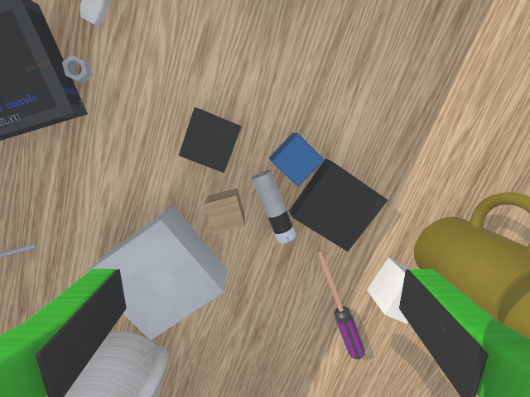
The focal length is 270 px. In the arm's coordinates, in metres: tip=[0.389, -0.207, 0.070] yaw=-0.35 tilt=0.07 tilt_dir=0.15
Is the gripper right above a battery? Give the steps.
Battery: pixel (274, 206)
Spot straight below the gripper: (253, 185)
Offset right in the picture ≈ 0.018 m
Offset up in the picture ≈ -0.015 m
Picture right, in the arm's axes = (cos(yaw), sin(yaw)) = (cos(-0.35), sin(-0.35)) = (0.939, -0.343)
Picture up, in the arm's axes = (-sin(yaw), cos(yaw)) = (0.343, 0.939)
Move = offset right · picture right + offset up · picture up = 0.018 · (0.939, -0.343) + (-0.015) · (0.343, 0.939) = (0.012, -0.020) m
Goal = tip + move = (0.389, -0.207) + (0.012, -0.020) = (0.401, -0.227) m
Length of the move = √(0.012² + (-0.020)²) = 0.023 m
Lined up (within 0.02 m)? 0.023 ≥ 0.02, so no
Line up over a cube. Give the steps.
Cube: pixel (296, 159)
Spot straight below the gripper: (253, 185)
Offset right in the picture ≈ 0.034 m
Offset up in the picture ≈ 0.027 m
Picture right, in the arm's axes = (cos(yaw), sin(yaw)) = (cos(-0.35), sin(-0.35)) = (0.939, -0.343)
Picture up, in the arm's axes = (-sin(yaw), cos(yaw)) = (0.343, 0.939)
Move = offset right · picture right + offset up · picture up = 0.034 · (0.939, -0.343) + 0.027 · (0.343, 0.939) = (0.041, 0.014) m
Goal = tip + move = (0.389, -0.207) + (0.041, 0.014) = (0.430, -0.193) m
Length of the move = √(0.041² + 0.014²) = 0.043 m
Lined up before moving (within 0.02 m)? 0.043 ≥ 0.02, so no
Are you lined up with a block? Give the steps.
Block: pixel (224, 211)
Spot straight below the gripper: (253, 185)
Offset right in the picture ≈ -0.023 m
Offset up in the picture ≈ -0.016 m
Picture right, in the arm's axes = (cos(yaw), sin(yaw)) = (cos(-0.35), sin(-0.35)) = (0.939, -0.343)
Picture up, in the arm's axes = (-sin(yaw), cos(yaw)) = (0.343, 0.939)
Move = offset right · picture right + offset up · picture up = -0.023 · (0.939, -0.343) + (-0.016) · (0.343, 0.939) = (-0.027, -0.007) m
Goal = tip + move = (0.389, -0.207) + (-0.027, -0.007) = (0.362, -0.214) m
Length of the move = √((-0.027)² + (-0.007)²) = 0.028 m
Lined up (within 0.02 m)? 0.028 ≥ 0.02, so no
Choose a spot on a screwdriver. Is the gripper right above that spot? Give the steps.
Screwdriver: pixel (344, 318)
Spot straight below the gripper: (253, 185)
Offset right in the picture ≈ 0.089 m
Offset up in the picture ≈ -0.134 m
Picture right, in the arm's axes = (cos(yaw), sin(yaw)) = (cos(-0.35), sin(-0.35)) = (0.939, -0.343)
Picture up, in the arm's axes = (-sin(yaw), cos(yaw)) = (0.343, 0.939)
Move = offset right · picture right + offset up · picture up = 0.089 · (0.939, -0.343) + (-0.134) · (0.343, 0.939) = (0.038, -0.156) m
Goal = tip + move = (0.389, -0.207) + (0.038, -0.156) = (0.427, -0.363) m
Length of the move = √(0.038² + (-0.156)²) = 0.161 m
Lined up (within 0.02 m)? 0.161 ≥ 0.02, so no
